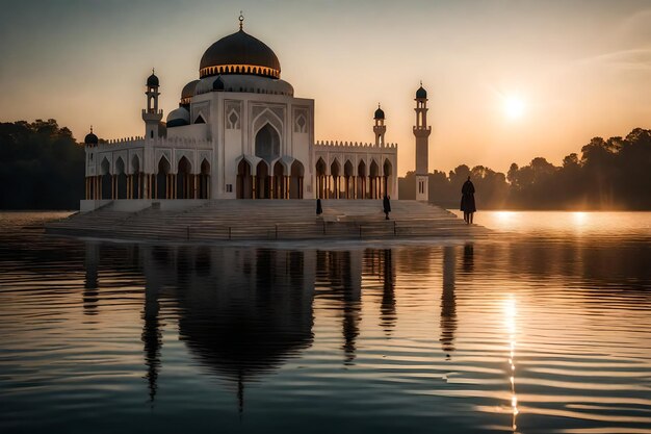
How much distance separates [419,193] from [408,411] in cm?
5215

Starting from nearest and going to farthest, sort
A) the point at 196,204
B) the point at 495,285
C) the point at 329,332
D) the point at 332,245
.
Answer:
1. the point at 329,332
2. the point at 495,285
3. the point at 332,245
4. the point at 196,204

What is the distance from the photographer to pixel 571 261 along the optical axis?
74.1 ft

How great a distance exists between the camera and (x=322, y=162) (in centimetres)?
5575

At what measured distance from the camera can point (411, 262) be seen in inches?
839

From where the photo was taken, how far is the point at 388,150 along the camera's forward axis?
2270 inches

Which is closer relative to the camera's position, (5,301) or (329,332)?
(329,332)

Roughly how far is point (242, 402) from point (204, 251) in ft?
65.0

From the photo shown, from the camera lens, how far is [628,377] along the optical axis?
7398mm

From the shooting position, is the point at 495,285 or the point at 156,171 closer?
the point at 495,285

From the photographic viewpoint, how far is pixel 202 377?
7312mm

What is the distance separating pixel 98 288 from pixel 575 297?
878cm

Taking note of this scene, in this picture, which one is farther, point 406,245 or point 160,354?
point 406,245

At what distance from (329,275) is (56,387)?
10.8m

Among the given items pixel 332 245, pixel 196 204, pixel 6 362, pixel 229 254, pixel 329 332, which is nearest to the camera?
pixel 6 362

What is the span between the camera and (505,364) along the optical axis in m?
7.92

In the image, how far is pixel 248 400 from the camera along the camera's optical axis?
645cm

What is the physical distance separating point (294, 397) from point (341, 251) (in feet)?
63.7

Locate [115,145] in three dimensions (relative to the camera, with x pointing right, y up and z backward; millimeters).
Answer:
(-13968, 4783, -52031)

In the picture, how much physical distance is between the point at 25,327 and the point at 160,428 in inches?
208

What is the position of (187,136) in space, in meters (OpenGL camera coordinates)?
(-9.25, 5.37, -52.38)

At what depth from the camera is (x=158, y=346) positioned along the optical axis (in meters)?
8.88

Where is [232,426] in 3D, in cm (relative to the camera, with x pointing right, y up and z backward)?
(-68, -153, -573)
